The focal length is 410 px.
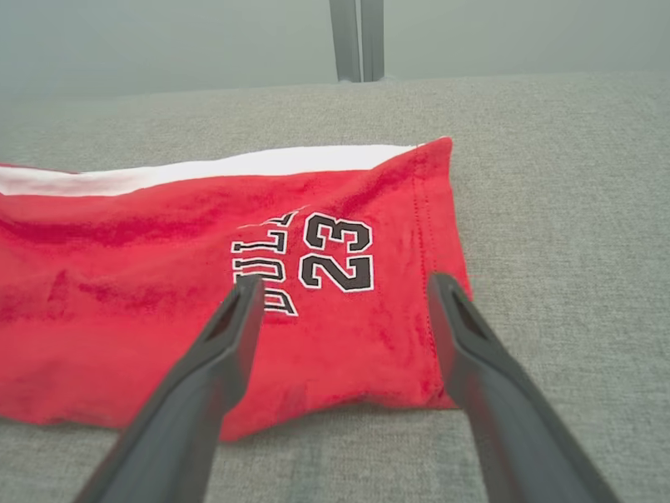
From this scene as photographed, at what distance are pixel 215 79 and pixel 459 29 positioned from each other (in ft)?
1.27

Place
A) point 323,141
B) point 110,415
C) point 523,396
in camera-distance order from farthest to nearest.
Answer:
point 323,141 > point 110,415 > point 523,396

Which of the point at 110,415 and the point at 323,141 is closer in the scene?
the point at 110,415

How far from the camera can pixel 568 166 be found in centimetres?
24.3

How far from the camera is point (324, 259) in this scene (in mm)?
182

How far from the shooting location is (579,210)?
216 mm

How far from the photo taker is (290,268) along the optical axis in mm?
177

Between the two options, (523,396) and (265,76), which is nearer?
(523,396)

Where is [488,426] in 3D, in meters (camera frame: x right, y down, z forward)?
(0.027, 0.031, 0.072)

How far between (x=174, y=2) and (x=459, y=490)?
69.7cm

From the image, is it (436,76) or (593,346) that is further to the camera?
(436,76)

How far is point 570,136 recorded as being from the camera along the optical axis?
265 mm

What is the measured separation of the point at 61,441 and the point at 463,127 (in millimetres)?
281

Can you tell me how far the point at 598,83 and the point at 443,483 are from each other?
328 millimetres

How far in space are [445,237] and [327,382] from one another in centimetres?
8.2

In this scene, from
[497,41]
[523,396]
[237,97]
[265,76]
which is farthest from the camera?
[265,76]

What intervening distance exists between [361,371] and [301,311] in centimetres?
3.7

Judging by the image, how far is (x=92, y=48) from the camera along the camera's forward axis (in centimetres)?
65.2

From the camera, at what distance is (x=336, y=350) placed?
0.513ft

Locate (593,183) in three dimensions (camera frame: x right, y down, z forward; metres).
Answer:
(0.145, -0.038, 0.230)

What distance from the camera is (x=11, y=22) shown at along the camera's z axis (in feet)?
2.07

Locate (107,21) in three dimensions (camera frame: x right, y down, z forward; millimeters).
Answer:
(-351, -356, 620)

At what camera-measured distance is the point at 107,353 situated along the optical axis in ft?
0.50
